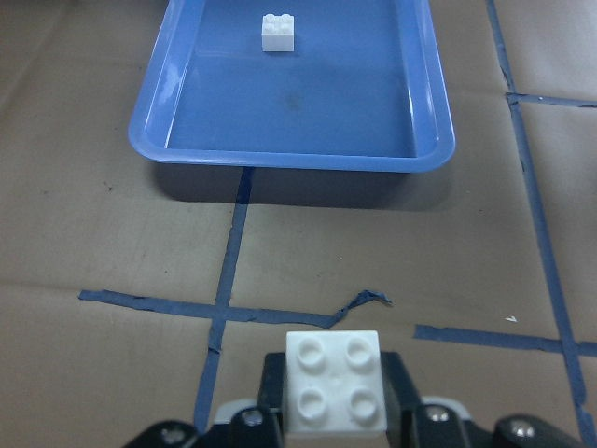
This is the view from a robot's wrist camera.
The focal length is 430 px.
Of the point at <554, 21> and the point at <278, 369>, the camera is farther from the point at <554, 21>.
